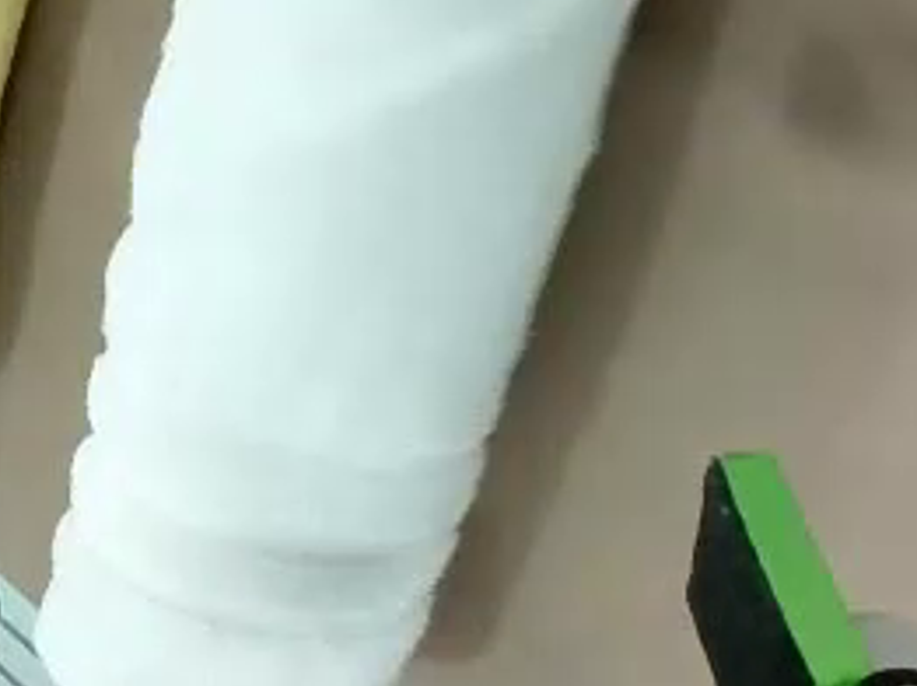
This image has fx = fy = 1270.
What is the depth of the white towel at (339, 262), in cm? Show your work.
Real span ≈ 8.0 cm
Edge pixels: (131, 206), (534, 315)
Span in pixels = √((534 - 131)² + (315 - 206)²) = 417 px
Depth = focal length × real span / span in pixels = 1270 × 8.0 / 417 = 24.4 cm
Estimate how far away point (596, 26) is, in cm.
22.1
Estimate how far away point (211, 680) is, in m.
0.25
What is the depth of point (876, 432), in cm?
22.9
